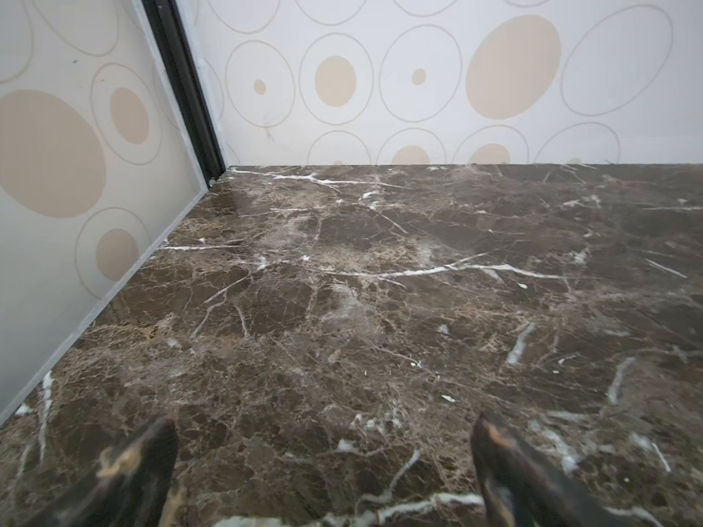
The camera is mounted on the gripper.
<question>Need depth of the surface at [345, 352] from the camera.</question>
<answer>21.2 cm</answer>
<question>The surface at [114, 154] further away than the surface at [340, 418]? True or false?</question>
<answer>true</answer>
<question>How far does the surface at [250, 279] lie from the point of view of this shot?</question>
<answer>26.8 cm</answer>
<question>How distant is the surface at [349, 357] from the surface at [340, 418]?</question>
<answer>4.0 cm</answer>
